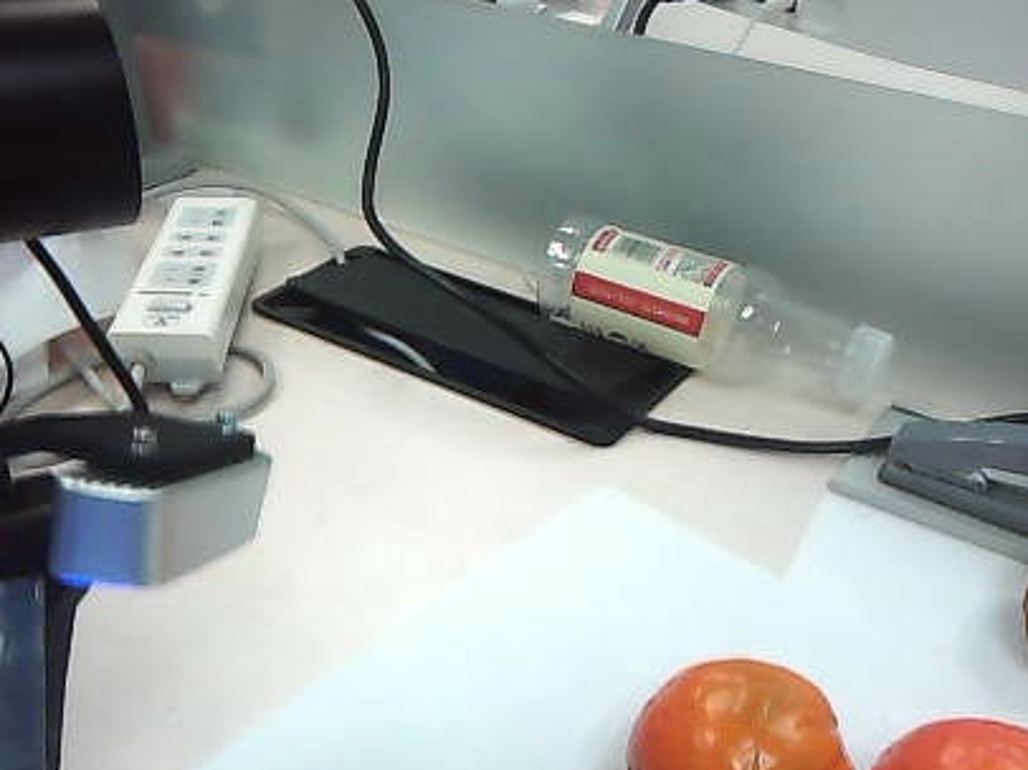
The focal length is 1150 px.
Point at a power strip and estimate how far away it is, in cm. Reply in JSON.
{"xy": [191, 252], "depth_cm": 69.5}
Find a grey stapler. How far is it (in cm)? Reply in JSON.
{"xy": [1014, 467], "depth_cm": 55.0}
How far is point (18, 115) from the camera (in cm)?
27.2
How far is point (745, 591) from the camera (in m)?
0.527
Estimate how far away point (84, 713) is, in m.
0.462
